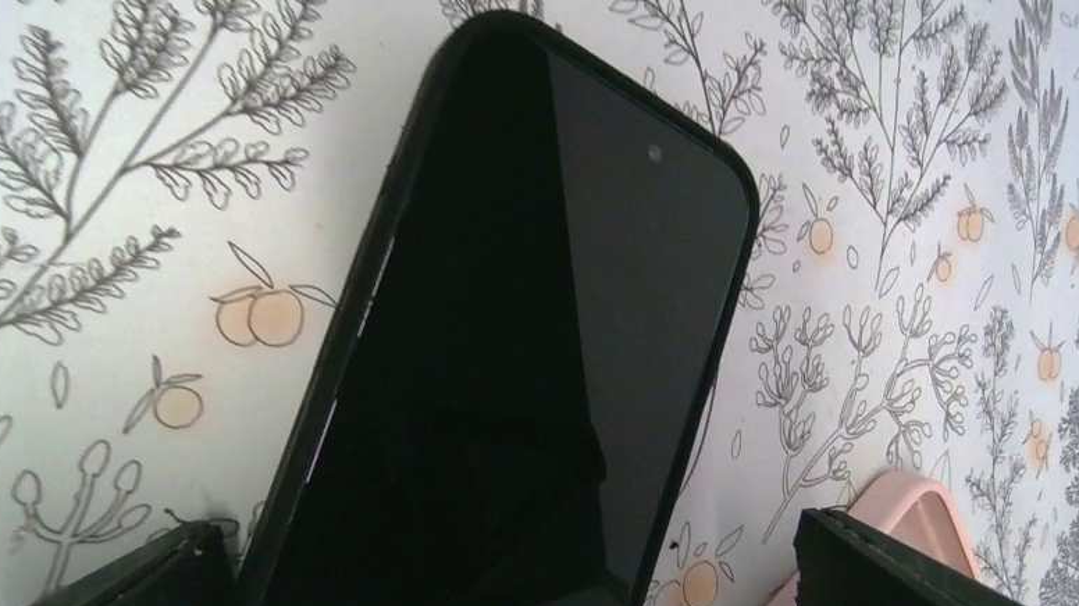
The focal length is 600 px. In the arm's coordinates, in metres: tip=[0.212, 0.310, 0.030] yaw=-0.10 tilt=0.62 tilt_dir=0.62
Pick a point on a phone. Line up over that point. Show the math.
Phone: at (463, 527)
Where the gripper would land: (488, 529)
Gap right in the image: about -0.005 m
Gap up in the image: about 0.001 m
Image right, in the arm's axes = (cos(yaw), sin(yaw)) = (cos(-0.10), sin(-0.10)) = (0.995, -0.100)
Image up, in the arm's axes = (-sin(yaw), cos(yaw)) = (0.100, 0.995)
Move = gap right * image right + gap up * image up = -0.005 * (0.995, -0.100) + 0.001 * (0.100, 0.995) = (-0.005, 0.001) m
New position = tip + move = (0.212, 0.310) + (-0.005, 0.001) = (0.207, 0.311) m
Length of the move = sqrt((-0.005)^2 + 0.001^2) = 0.005 m
Lined up already (within 0.02 m)? 0.005 < 0.02, so yes
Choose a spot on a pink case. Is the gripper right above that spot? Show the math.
Pink case: at (905, 506)
Where the gripper would land: (488, 529)
Gap right in the image: about 0.127 m
Gap up in the image: about -0.016 m (as if seen from straight overhead; perspective puts the point's pixel above the landing spot)
Image right, in the arm's axes = (cos(yaw), sin(yaw)) = (cos(-0.10), sin(-0.10)) = (0.995, -0.100)
Image up, in the arm's axes = (-sin(yaw), cos(yaw)) = (0.100, 0.995)
Move = gap right * image right + gap up * image up = 0.127 * (0.995, -0.100) + (-0.016) * (0.100, 0.995) = (0.125, -0.029) m
New position = tip + move = (0.212, 0.310) + (0.125, -0.029) = (0.337, 0.281) m
Length of the move = sqrt(0.125^2 + (-0.029)^2) = 0.128 m
Lined up (within 0.02 m)? 0.128 >= 0.02, so no
